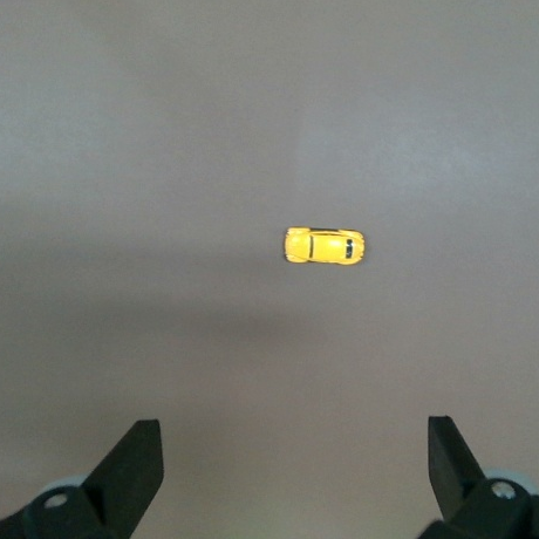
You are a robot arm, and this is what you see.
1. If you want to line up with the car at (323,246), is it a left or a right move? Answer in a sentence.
To center on the car at (323,246), the arm must translate right.
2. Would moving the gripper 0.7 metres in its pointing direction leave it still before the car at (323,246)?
no
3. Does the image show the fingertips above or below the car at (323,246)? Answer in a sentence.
The fingertips appear below the car at (323,246) in the image.
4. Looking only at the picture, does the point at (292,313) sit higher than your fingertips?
Yes.
